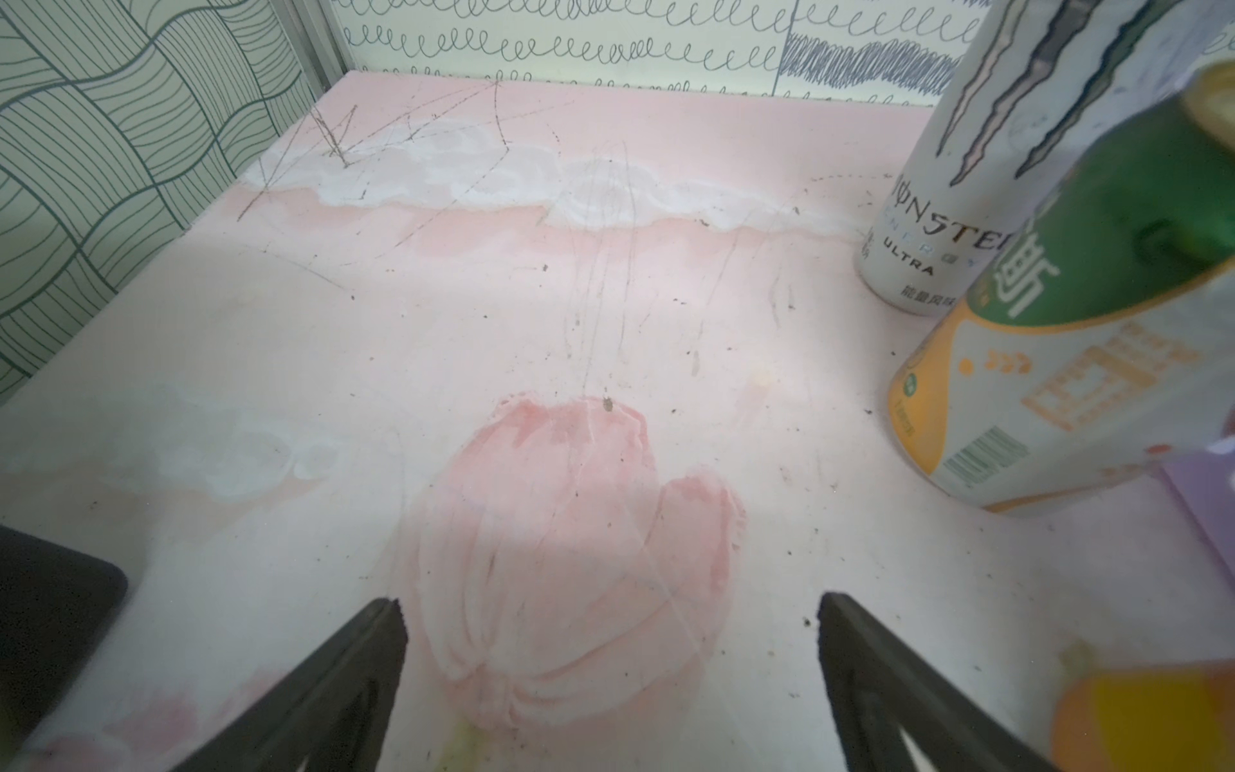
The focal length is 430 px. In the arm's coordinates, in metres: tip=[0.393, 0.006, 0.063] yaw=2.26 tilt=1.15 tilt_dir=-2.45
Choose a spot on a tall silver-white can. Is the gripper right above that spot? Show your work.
Tall silver-white can: pixel (1065, 65)
Spot straight below the gripper: (613, 657)
Error right in the picture ≈ 0.139 m
Error up in the picture ≈ 0.128 m
Picture right, in the arm's axes = (cos(yaw), sin(yaw)) = (cos(2.26), sin(2.26)) = (-0.636, 0.772)
Picture up, in the arm's axes = (-sin(yaw), cos(yaw)) = (-0.772, -0.636)
Move = error right × picture right + error up × picture up = 0.139 × (-0.636, 0.772) + 0.128 × (-0.772, -0.636) = (-0.187, 0.026) m
New position = tip + move = (0.393, 0.006) + (-0.187, 0.026) = (0.206, 0.032) m
Distance to move = √((-0.187)² + 0.026²) = 0.189 m
Lined up (within 0.02 m)? 0.189 ≥ 0.02, so no
